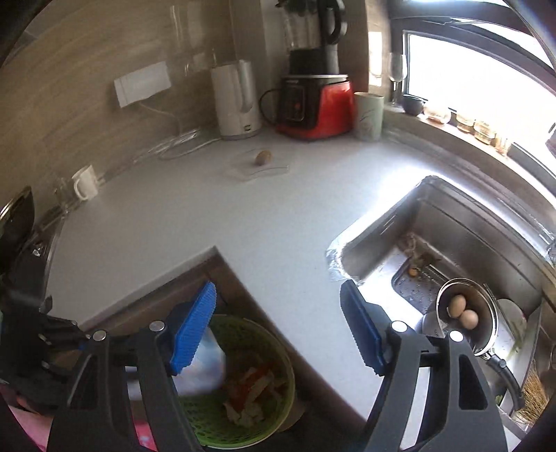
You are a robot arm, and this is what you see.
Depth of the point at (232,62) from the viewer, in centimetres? around 45.7 centimetres
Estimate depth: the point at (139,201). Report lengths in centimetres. around 42.7 centimetres
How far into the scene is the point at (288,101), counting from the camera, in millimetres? around 527 millimetres
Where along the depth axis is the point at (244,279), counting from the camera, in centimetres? around 25.9 centimetres
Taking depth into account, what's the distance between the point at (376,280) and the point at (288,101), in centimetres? around 52.4 centimetres
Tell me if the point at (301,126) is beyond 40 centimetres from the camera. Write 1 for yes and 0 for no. 1
